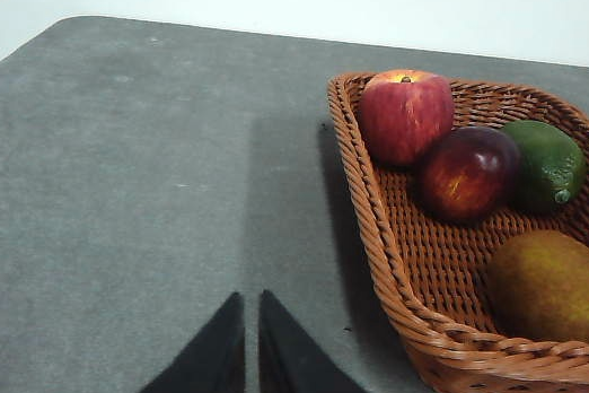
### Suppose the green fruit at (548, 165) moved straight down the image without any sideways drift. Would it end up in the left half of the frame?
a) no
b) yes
a) no

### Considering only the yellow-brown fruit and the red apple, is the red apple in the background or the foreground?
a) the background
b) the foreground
a) the background

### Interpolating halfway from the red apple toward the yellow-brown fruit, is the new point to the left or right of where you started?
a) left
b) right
b) right

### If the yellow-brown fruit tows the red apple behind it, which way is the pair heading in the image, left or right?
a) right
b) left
a) right

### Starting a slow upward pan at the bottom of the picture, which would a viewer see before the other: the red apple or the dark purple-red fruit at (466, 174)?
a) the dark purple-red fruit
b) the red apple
a) the dark purple-red fruit

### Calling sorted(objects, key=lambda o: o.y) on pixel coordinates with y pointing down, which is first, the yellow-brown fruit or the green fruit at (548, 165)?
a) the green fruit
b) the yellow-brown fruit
a) the green fruit

